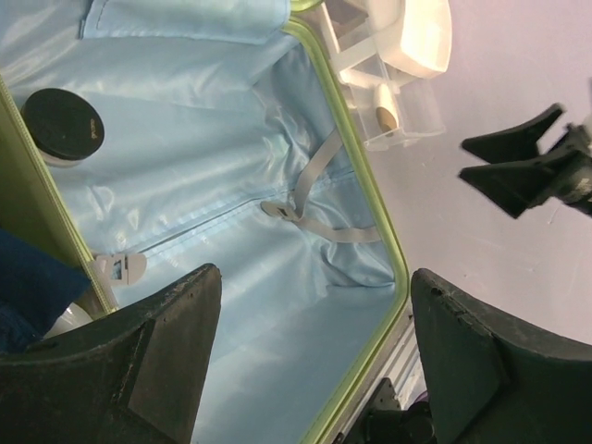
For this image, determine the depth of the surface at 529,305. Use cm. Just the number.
73.4
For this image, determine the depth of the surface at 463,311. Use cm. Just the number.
9.3
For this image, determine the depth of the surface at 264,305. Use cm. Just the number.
49.1
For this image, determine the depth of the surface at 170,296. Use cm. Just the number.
10.8
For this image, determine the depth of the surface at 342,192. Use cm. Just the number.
59.3
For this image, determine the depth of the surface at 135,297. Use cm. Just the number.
38.0
